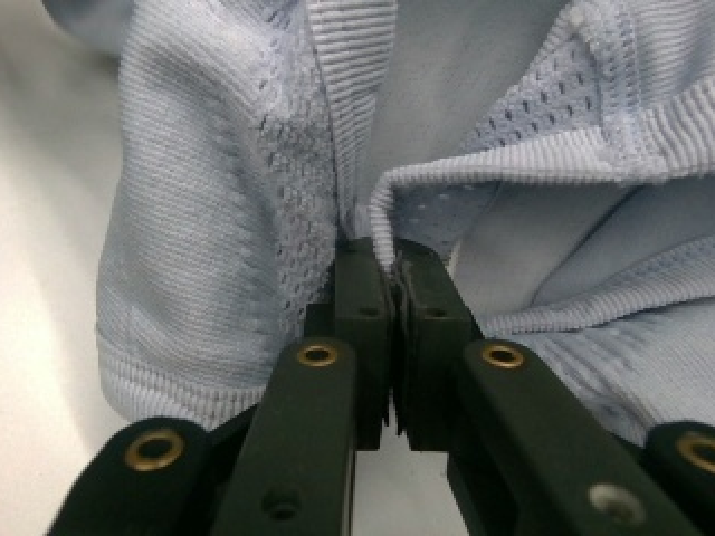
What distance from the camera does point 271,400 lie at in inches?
2.42

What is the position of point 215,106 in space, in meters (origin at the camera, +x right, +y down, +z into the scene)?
(-0.024, -0.027, 0.081)

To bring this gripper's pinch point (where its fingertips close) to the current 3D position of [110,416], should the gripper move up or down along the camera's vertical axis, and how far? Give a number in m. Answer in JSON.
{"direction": "down", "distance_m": 0.024}

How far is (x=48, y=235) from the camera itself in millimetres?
130

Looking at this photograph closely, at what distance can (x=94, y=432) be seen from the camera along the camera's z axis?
0.10m

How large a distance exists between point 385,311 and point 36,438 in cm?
8.4

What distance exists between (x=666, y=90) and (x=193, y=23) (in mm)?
80

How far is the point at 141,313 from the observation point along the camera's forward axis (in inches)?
3.67

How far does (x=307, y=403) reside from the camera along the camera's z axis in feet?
0.20

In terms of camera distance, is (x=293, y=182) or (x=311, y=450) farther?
(x=293, y=182)

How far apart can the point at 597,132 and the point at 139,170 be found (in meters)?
0.08

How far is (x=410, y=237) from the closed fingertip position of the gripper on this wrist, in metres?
0.01

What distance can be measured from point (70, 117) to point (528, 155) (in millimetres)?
142

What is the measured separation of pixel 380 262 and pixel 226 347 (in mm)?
35

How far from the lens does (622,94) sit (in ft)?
0.28

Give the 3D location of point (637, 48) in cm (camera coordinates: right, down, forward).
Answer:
(4.6, -3.6, 8.0)

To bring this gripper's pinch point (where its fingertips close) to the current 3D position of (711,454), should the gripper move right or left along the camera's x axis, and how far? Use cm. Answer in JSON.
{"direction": "right", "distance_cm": 3.6}

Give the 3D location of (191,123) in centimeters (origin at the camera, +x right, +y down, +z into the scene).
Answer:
(-2.9, -2.5, 8.4)

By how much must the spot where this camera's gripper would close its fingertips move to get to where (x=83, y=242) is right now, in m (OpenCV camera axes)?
(-0.080, -0.013, 0.017)

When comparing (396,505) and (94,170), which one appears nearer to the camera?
(396,505)

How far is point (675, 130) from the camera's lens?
0.08 metres

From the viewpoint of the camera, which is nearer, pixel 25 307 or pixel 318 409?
pixel 318 409

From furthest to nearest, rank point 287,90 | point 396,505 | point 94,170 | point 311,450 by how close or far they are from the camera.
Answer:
point 94,170 > point 396,505 > point 287,90 > point 311,450

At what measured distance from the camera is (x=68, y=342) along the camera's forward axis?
0.379ft

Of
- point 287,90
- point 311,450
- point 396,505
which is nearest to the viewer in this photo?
point 311,450

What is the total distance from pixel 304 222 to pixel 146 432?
0.155ft

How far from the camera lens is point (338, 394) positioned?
63mm
